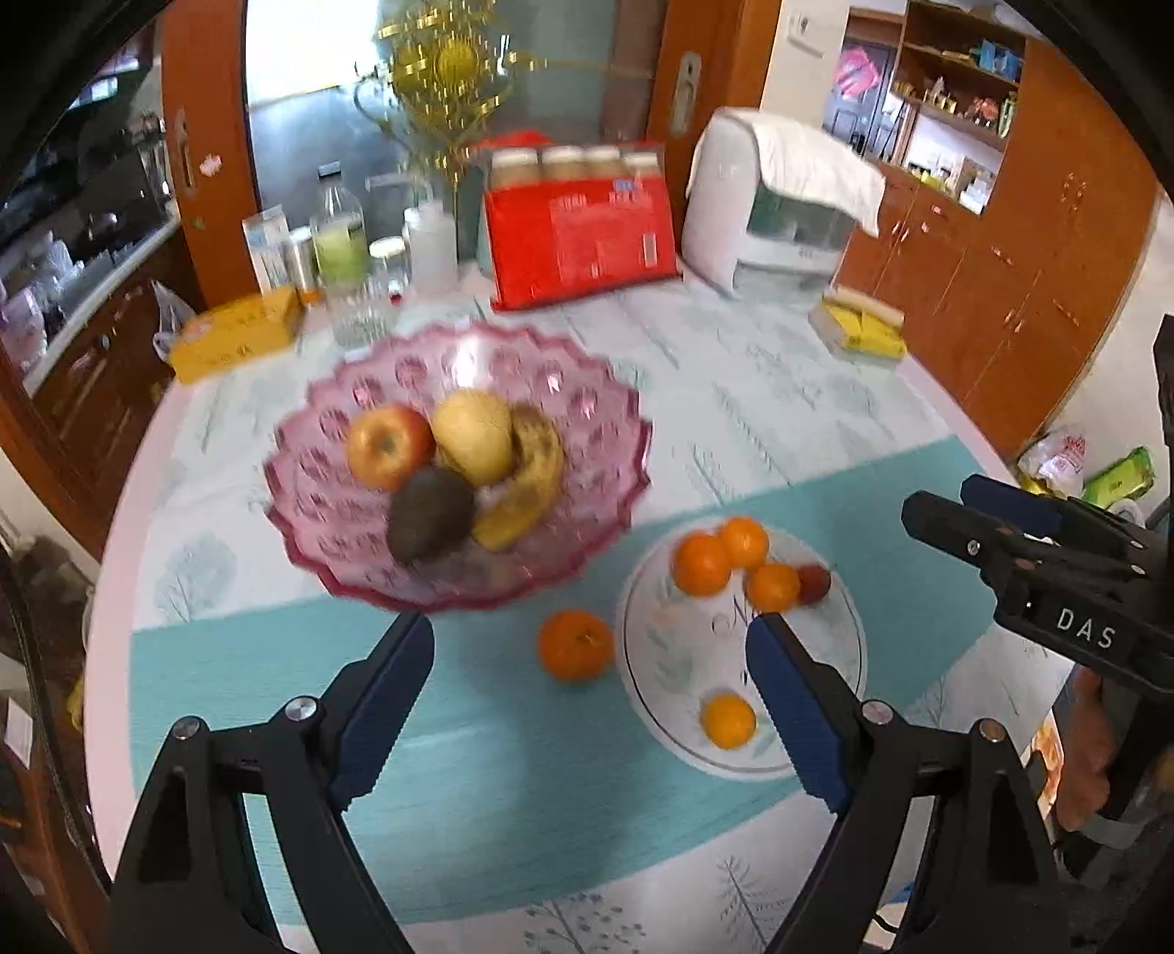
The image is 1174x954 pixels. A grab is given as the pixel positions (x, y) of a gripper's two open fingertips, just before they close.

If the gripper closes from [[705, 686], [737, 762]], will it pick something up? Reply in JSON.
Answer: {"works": true}

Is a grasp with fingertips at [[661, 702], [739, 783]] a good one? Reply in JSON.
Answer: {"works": false, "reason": "slips"}

